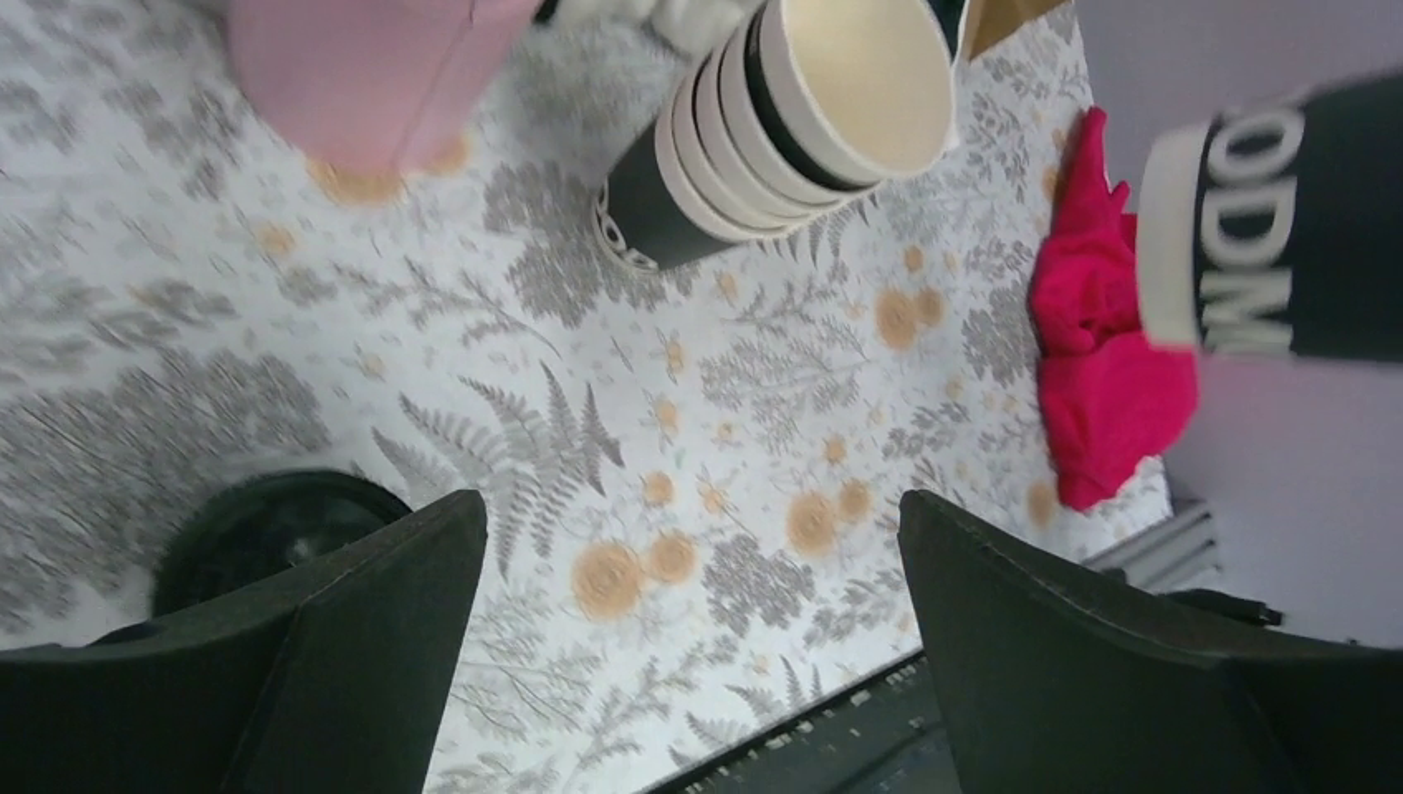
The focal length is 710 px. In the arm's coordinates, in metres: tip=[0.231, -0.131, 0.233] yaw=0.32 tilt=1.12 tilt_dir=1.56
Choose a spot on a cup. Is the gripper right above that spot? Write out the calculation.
Cup: at (854, 75)
Going straight down, the gripper lands at: (435, 503)
Offset right in the image ≈ 0.107 m
Offset up in the image ≈ 0.165 m
Image right, in the arm's axes = (cos(yaw), sin(yaw)) = (cos(0.32), sin(0.32)) = (0.949, 0.315)
Image up, in the arm's axes = (-sin(yaw), cos(yaw)) = (-0.315, 0.949)
Move = offset right × image right + offset up × image up = 0.107 × (0.949, 0.315) + 0.165 × (-0.315, 0.949) = (0.050, 0.190) m
Target = tip + move = (0.231, -0.131) + (0.050, 0.190) = (0.281, 0.059) m
Distance to move = √(0.050² + 0.190²) = 0.196 m
Lined up (within 0.02 m)? 0.196 ≥ 0.02, so no
